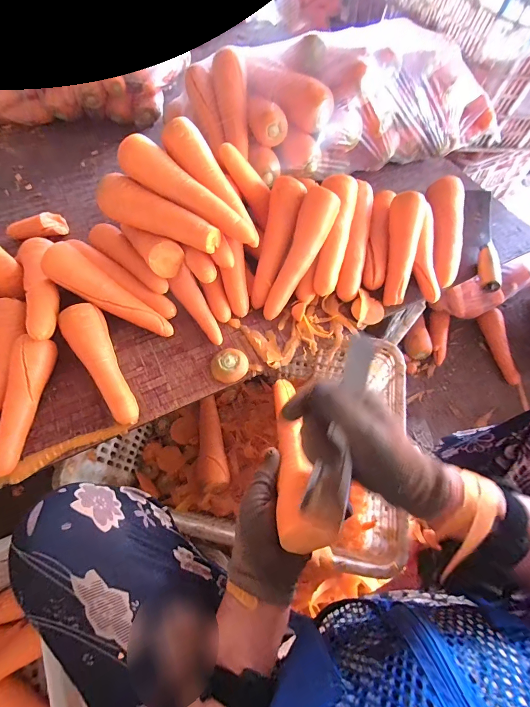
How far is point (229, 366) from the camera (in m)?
0.481
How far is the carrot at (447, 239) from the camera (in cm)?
57.7
